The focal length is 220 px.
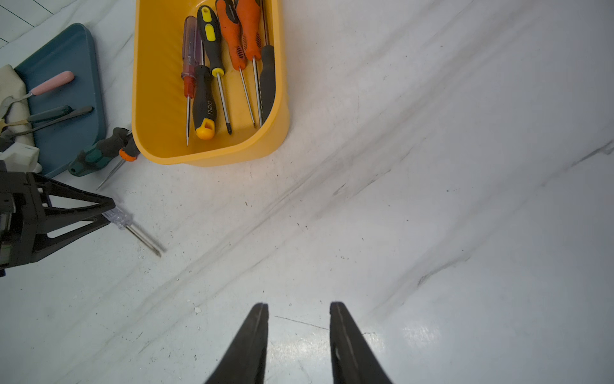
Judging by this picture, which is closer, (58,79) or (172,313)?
(172,313)

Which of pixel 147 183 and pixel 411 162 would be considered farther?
pixel 147 183

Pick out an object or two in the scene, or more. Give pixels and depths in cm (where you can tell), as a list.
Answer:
- bench (398,199): 20.9 cm
- clear screwdriver (121,219)
- storage box (156,99): 24.6 cm

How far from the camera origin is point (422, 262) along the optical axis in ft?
0.648

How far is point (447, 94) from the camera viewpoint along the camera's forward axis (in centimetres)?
20.8

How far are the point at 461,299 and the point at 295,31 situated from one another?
1.025 feet

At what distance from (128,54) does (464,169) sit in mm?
474

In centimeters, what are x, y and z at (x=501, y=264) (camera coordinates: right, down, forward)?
(17.4, 5.8, 18.2)

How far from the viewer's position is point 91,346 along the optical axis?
0.285 m

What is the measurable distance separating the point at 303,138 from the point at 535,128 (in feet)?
0.686

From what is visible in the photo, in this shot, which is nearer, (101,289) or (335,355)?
(335,355)

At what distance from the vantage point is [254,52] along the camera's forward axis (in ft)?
0.816

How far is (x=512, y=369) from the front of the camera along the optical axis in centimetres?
17.3

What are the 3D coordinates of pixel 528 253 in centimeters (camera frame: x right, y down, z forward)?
(19.2, 4.8, 17.9)

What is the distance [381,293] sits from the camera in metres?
0.203

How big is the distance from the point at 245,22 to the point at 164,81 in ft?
0.384

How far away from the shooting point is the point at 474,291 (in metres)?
0.185

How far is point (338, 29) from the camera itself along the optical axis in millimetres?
243
